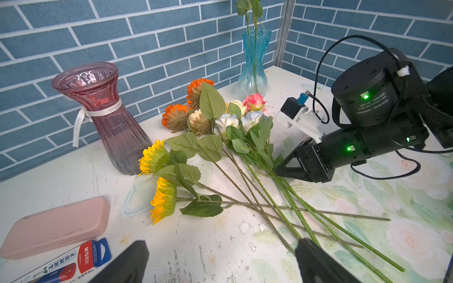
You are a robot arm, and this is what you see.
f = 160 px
Tell me the distance from the viewpoint to the pink case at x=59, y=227. Answer in inches. Digits only. 11.5
Tell me the distance from the viewpoint to the pink rose at x=253, y=101. Answer in inches. Digits only. 19.2
left or right to line up w/ the pink rose at x=253, y=101? right
